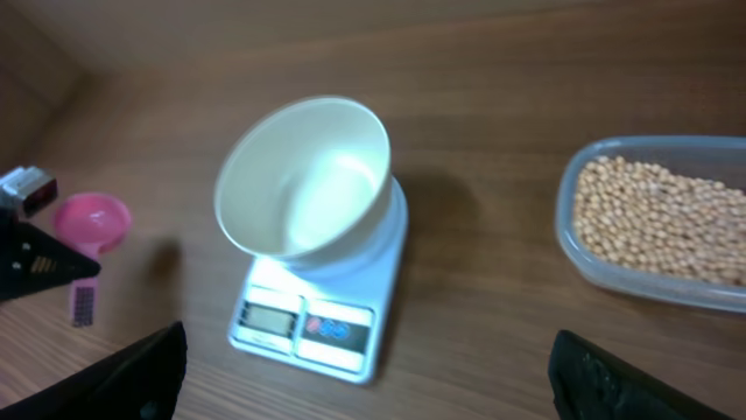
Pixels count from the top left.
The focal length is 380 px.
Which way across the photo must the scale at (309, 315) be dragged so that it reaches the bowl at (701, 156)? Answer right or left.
right
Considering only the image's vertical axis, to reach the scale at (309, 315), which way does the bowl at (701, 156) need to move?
down
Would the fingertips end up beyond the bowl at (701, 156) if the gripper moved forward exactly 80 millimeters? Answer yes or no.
no
